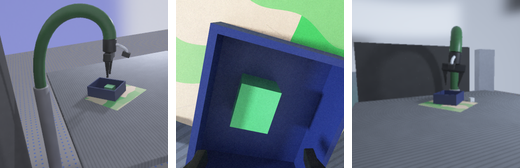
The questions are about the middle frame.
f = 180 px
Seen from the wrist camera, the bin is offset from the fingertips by 4.6 centimeters right.
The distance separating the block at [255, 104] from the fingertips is 5.9 centimeters.
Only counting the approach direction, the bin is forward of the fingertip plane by 9.9 centimeters.
